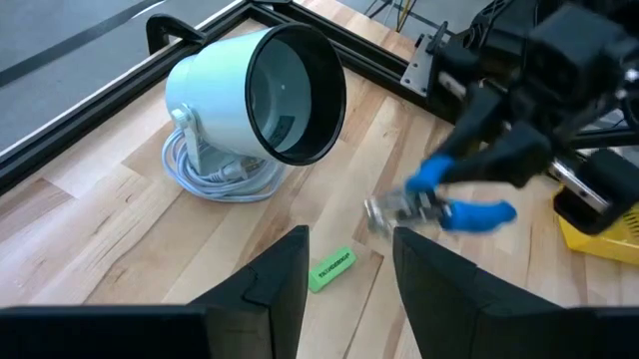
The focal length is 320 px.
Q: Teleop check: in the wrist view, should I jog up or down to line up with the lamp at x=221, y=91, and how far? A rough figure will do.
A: Up by 4 cm.
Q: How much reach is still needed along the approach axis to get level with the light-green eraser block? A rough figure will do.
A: 20 cm.
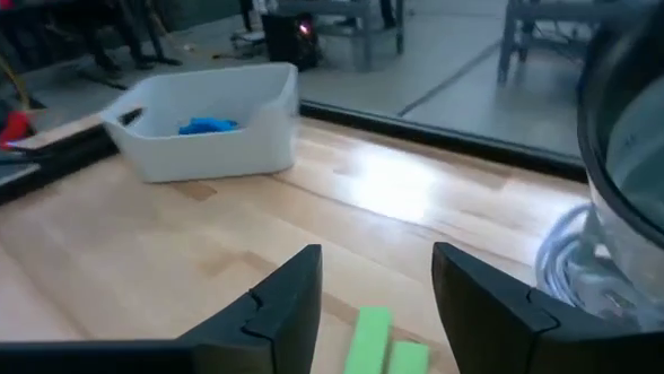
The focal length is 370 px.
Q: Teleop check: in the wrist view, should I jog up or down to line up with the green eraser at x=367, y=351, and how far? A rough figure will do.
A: Down by 10 cm.
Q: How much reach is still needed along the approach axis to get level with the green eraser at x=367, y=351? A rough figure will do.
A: 7 cm.
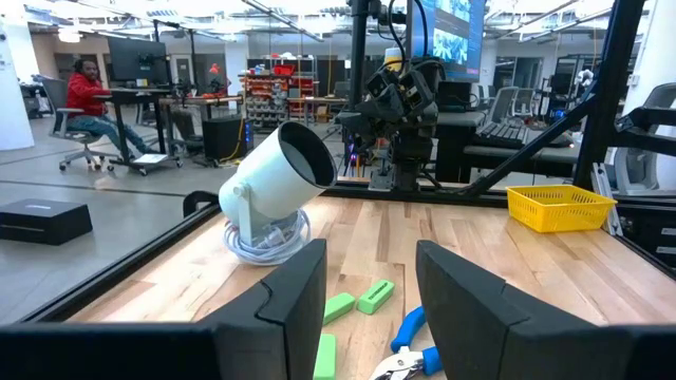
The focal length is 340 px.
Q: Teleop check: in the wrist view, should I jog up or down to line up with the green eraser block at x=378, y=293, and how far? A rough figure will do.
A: Down by 14 cm.
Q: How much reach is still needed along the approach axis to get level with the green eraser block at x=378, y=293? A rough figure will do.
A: 17 cm.
